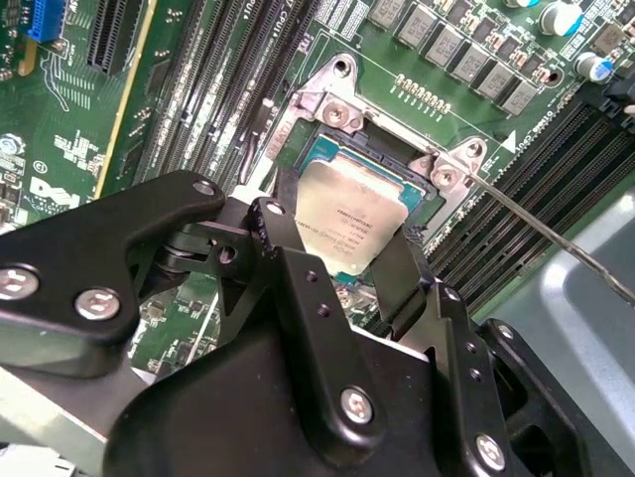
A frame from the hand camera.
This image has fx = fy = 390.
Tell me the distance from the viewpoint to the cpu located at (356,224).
15.0 cm
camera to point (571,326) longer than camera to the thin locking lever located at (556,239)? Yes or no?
Yes
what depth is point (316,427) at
5.9 cm
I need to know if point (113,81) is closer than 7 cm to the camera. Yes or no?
No
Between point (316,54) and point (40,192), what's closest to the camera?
Point (316,54)
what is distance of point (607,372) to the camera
13.3 cm
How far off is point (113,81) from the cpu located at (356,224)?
9.8 cm
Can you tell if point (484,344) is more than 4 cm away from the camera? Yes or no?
Yes
